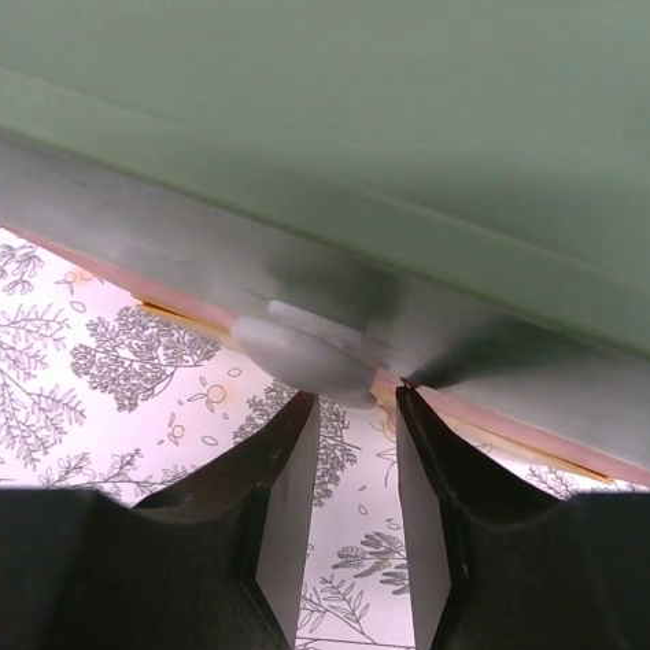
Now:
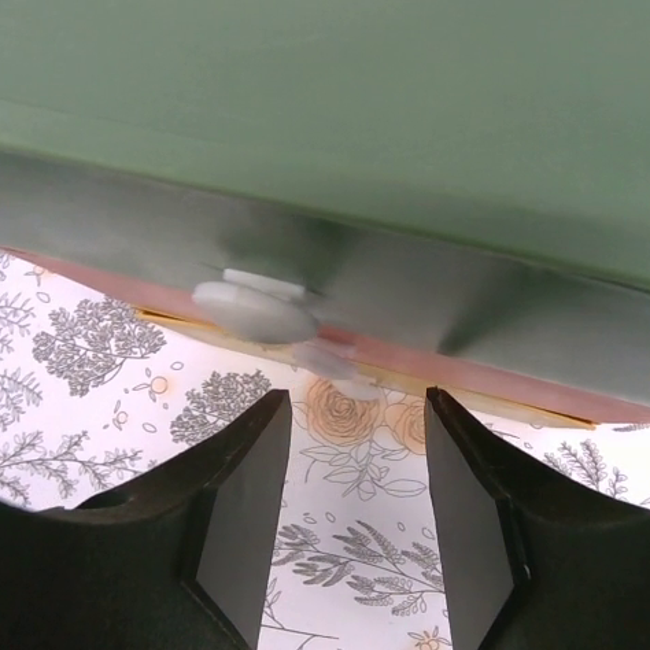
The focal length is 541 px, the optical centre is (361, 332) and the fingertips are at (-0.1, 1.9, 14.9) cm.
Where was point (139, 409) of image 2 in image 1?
[196, 421]
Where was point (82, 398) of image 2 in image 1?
[131, 413]
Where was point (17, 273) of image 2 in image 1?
[46, 282]
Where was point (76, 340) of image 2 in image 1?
[119, 351]
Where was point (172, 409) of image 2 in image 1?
[233, 419]
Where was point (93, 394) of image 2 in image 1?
[144, 408]
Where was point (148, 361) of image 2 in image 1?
[202, 369]
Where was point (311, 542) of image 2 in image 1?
[397, 549]
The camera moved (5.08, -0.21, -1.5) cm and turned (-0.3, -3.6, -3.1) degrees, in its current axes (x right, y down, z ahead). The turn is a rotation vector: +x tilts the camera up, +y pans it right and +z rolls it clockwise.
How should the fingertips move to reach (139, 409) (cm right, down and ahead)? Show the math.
In image 1: (196, 421)
Lens distortion: small
Without the rotation = (196, 421) rotated by (0.3, 3.6, 3.1) degrees = (228, 409)
Shift in x = 228 - 139 = 89 px
Pixels from centre = 228 - 361 = -133 px
Depth = (focal length × move right - pixels from centre × move ahead) / shift = (541 × 5.08 - (-133) × (-1.5)) / 89 = (2748.28 - 199.5) / 89 = 2548.78 / 89 = 28.6 cm
Right of the camera = (x - centre x) × depth / focal length = (139 - 361) × 28.6 / 541 = -11.7 cm
Down from the camera = (y - centre y) × depth / focal length = (409 - 332) × 28.6 / 541 = 4.1 cm
Offset = (right, down, depth) - fingertips = (-11.7, 4.1, 28.6) - (-0.1, 1.9, 14.9) = (-11.6, 2.2, 13.7) cm
Is that point where the fingertips would close? no
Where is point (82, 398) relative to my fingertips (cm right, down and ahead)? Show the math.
In image 1: (131, 413)
Lens distortion: small
Without the rotation = (131, 413) rotated by (0.3, 3.6, 3.1) degrees = (166, 397)
Shift in x = 166 - 82 = 84 px
Pixels from centre = 166 - 361 = -195 px
Depth = (focal length × move right - pixels from centre × move ahead) / shift = (541 × 5.08 - (-195) × (-1.5)) / 84 = (2748.28 - 292.5) / 84 = 2455.78 / 84 = 29.2 cm
Right of the camera = (x - centre x) × depth / focal length = (82 - 361) × 29.2 / 541 = -15.1 cm
Down from the camera = (y - centre y) × depth / focal length = (398 - 332) × 29.2 / 541 = 3.6 cm
Offset = (right, down, depth) - fingertips = (-15.1, 3.6, 29.2) - (-0.1, 1.9, 14.9) = (-15.0, 1.7, 14.3) cm
Is that point where the fingertips would close? no
